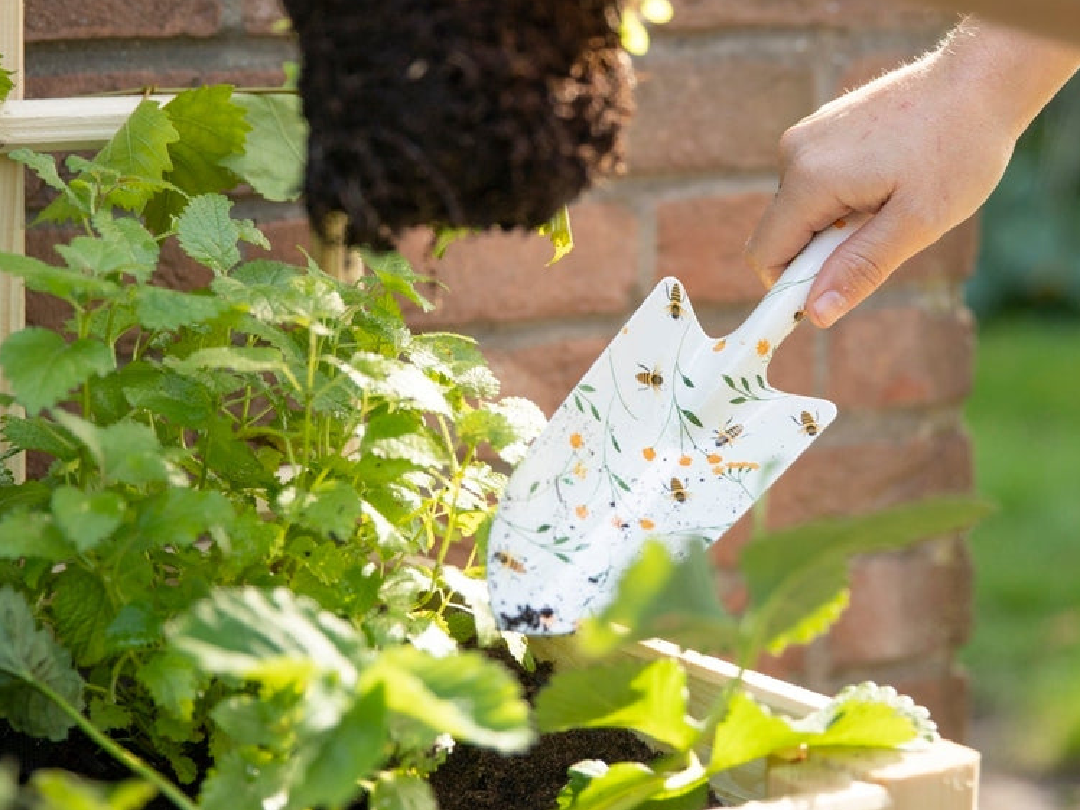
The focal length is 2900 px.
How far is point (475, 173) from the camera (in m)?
0.894
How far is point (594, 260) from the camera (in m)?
1.358
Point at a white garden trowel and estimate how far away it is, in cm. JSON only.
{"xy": [650, 452], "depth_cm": 107.7}
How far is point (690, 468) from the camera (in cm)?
107.6
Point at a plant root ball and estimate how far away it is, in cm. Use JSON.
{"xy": [449, 74], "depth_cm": 89.1}
